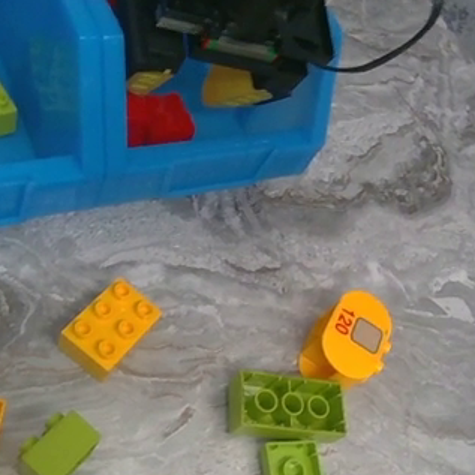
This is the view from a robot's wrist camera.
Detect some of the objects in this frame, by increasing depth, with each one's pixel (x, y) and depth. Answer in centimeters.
1. yellow toy block: [120, 316]; 31.5 cm
2. green toy brick: [264, 405]; 32.9 cm
3. yellow toy block: [349, 343]; 34.7 cm
4. yellow toy block: [225, 86]; 36.2 cm

